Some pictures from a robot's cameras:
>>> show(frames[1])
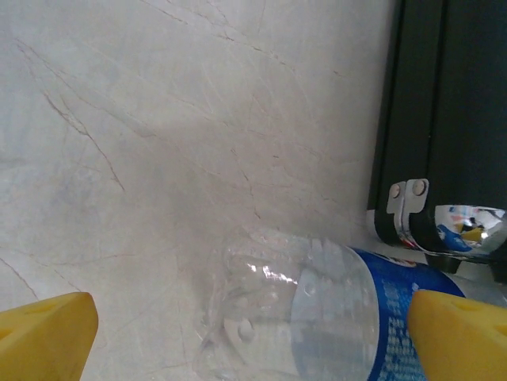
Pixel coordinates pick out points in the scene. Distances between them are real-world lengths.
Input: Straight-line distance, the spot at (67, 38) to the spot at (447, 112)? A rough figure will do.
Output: 16 cm
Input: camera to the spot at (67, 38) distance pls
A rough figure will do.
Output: 14 cm
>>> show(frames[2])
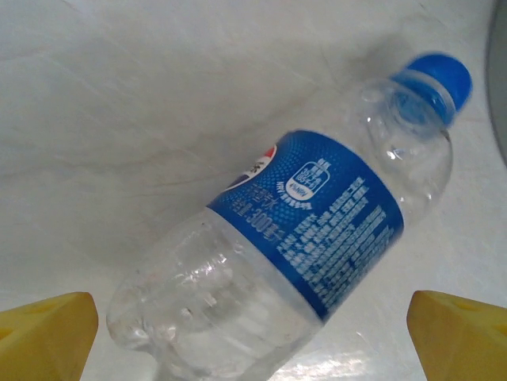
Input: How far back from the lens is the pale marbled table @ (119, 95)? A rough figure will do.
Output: 13 cm
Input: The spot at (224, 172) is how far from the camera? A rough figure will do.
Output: 14 cm
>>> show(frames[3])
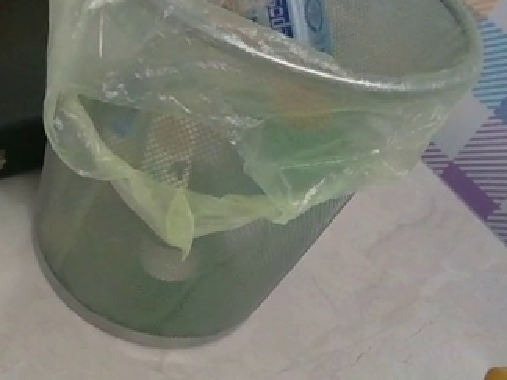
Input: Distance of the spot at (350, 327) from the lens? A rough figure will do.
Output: 58 cm
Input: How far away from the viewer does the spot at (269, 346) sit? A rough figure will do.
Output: 53 cm
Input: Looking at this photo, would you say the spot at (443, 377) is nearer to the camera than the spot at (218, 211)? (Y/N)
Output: N
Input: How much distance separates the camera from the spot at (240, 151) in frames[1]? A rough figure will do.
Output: 15 cm
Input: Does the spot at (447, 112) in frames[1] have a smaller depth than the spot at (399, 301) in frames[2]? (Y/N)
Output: Y
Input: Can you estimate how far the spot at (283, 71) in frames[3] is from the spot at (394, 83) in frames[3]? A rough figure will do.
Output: 6 cm
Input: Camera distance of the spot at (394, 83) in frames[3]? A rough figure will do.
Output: 30 cm
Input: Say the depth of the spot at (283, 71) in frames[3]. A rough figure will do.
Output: 28 cm
